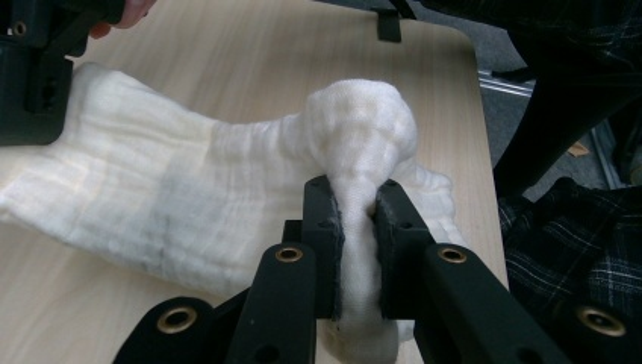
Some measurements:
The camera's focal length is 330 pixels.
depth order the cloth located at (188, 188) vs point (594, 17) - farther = Point (594, 17).
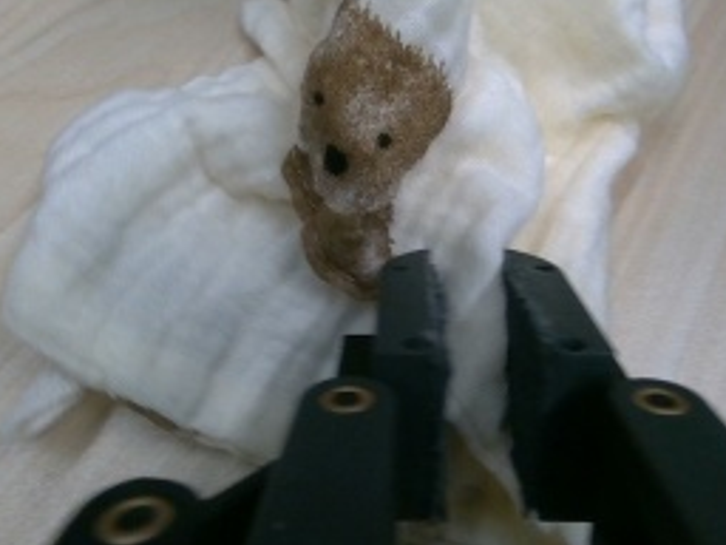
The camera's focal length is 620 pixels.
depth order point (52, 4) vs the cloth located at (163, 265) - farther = Point (52, 4).
